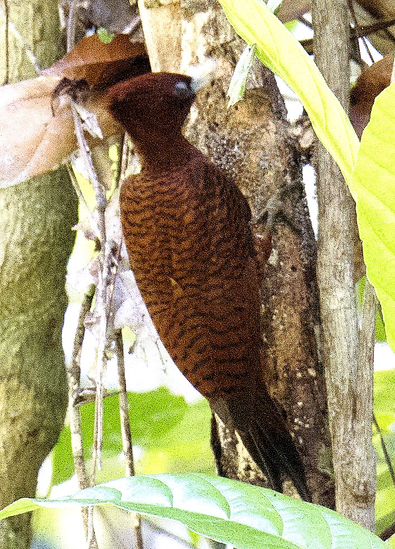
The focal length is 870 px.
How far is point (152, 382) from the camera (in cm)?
57.3
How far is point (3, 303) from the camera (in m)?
0.50
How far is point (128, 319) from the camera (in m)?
0.45
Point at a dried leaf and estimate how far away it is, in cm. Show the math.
Pixel: (102, 61)
Opposite edges: (43, 71), (148, 57)
Apparent size = sqrt((148 - 43)^2 + (71 - 57)^2) = 106 px
Physical size: about 5.2 cm
Distance from the camera = focal length * physical size / apparent size = 870 * 5.2 / 106 = 42.7 cm
